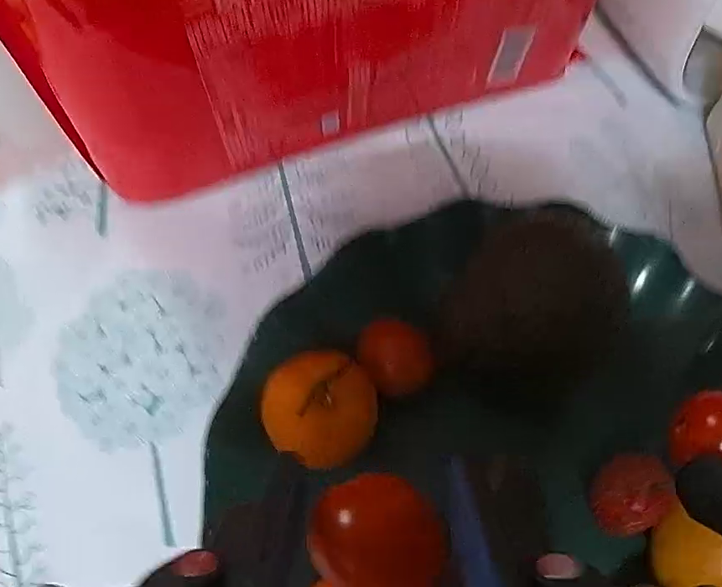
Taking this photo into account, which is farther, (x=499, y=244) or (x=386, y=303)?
(x=386, y=303)

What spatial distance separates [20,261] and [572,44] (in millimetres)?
332

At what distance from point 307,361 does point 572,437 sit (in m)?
0.11

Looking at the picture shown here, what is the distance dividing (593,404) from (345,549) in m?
0.13

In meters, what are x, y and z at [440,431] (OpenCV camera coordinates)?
(0.030, 0.051, 0.186)

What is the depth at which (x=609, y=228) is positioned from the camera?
20.7cm

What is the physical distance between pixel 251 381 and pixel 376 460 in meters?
0.05

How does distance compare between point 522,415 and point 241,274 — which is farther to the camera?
point 241,274

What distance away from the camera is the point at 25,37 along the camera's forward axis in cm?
13.4

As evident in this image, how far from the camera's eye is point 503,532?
82mm

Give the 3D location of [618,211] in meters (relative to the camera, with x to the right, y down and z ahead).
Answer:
(0.131, -0.044, 0.240)

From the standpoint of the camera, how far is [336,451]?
163 mm

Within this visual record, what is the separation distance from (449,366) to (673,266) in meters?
0.11

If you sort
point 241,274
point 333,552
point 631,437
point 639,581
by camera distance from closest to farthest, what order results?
point 333,552 → point 639,581 → point 631,437 → point 241,274

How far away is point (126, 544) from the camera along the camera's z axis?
17.3cm

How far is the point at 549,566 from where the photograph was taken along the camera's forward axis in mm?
72

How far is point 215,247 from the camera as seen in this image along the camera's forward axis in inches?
9.27

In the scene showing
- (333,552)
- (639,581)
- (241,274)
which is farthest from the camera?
(241,274)

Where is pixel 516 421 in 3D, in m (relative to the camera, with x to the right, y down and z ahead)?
(0.060, 0.048, 0.186)

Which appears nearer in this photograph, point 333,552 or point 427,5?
point 333,552

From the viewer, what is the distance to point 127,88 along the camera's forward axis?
16.6 cm

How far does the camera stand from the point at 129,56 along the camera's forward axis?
15.3cm
